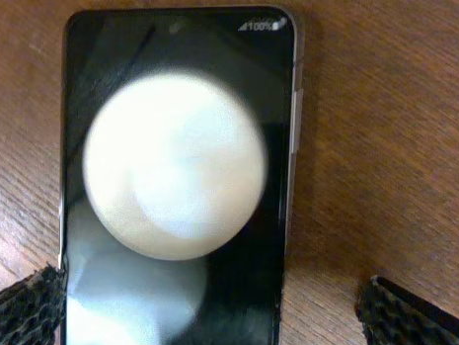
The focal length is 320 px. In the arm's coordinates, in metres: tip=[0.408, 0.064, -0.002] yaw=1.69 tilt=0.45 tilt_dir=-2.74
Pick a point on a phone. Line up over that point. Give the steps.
Phone: pixel (176, 226)
Spot straight below the gripper: (215, 289)
Offset right in the image ~ -0.012 m
Offset up in the image ~ 0.020 m
Image right, in the arm's axes = (cos(yaw), sin(yaw)) = (cos(1.69), sin(1.69)) = (-0.119, 0.993)
Image up, in the arm's axes = (-sin(yaw), cos(yaw)) = (-0.993, -0.119)
Move = offset right * image right + offset up * image up = -0.012 * (-0.119, 0.993) + 0.020 * (-0.993, -0.119) = (-0.018, -0.014) m
Target = tip + move = (0.408, 0.064) + (-0.018, -0.014) = (0.390, 0.050) m
Length of the move = sqrt((-0.018)**2 + (-0.014)**2) = 0.023 m
Lined up before the move (within 0.02 m)? 0.023 >= 0.02, so no
